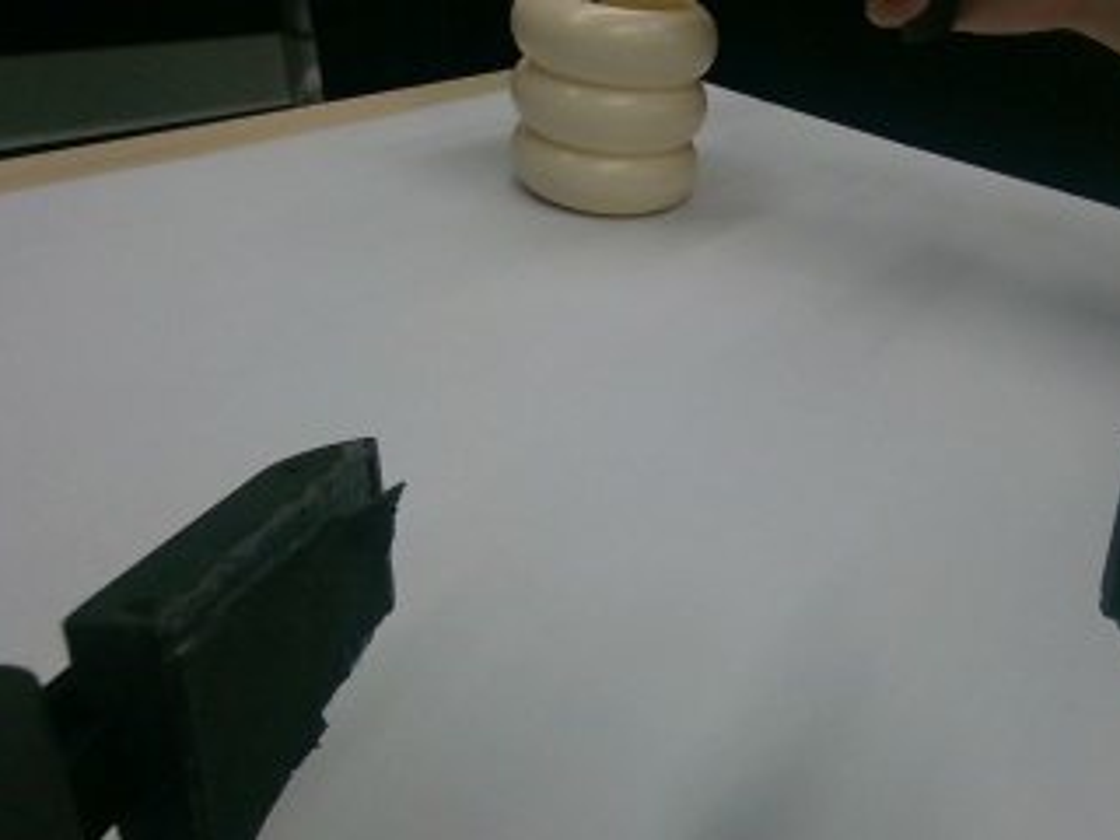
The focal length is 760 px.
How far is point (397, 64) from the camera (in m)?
1.679
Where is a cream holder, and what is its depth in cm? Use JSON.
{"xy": [621, 54], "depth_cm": 34.4}
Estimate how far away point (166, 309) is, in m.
0.281
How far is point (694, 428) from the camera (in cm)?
26.7
